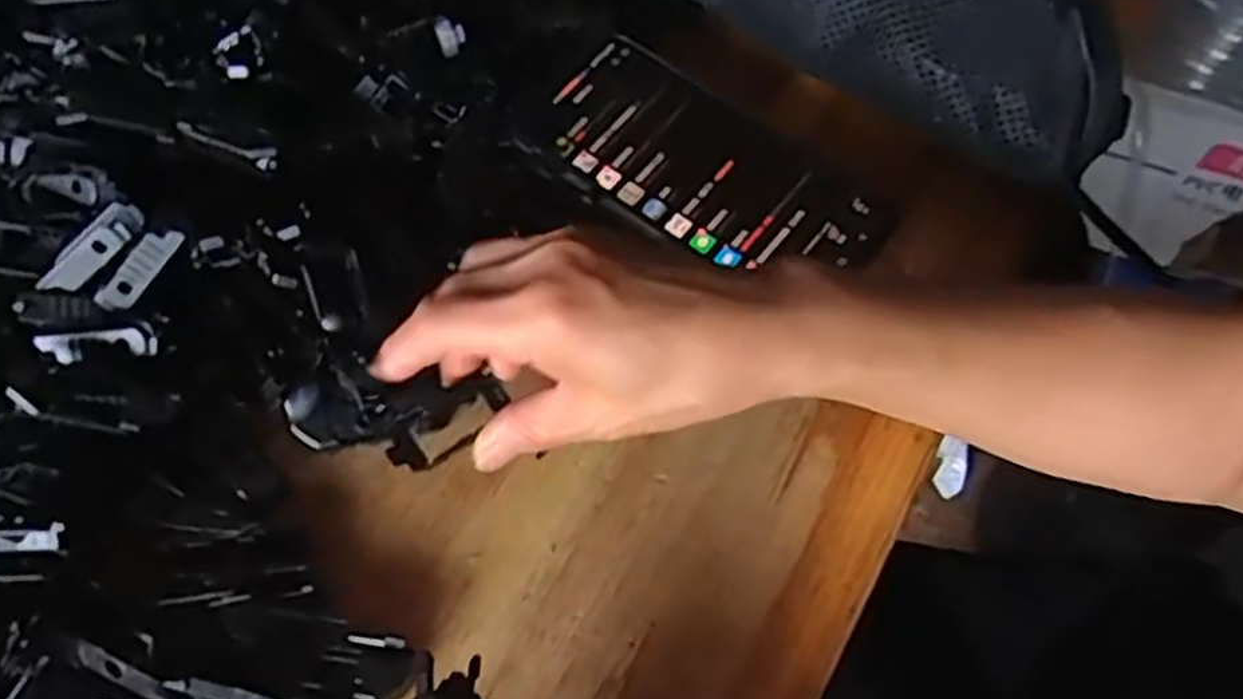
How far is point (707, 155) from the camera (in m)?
0.407
